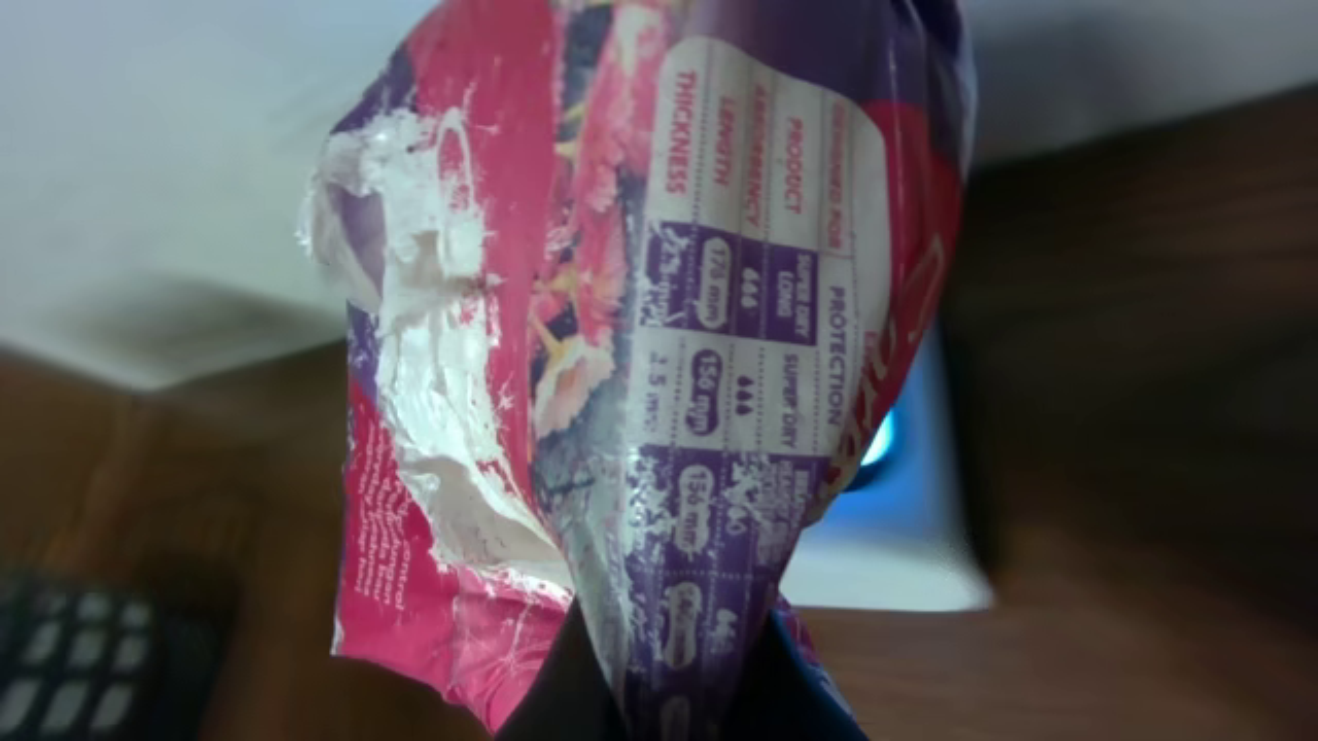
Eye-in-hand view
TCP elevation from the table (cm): 14.4
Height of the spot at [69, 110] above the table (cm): 20.1
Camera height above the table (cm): 22.7
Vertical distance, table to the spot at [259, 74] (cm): 17.0
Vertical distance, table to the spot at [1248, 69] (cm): 1.7
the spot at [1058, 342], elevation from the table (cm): 0.0
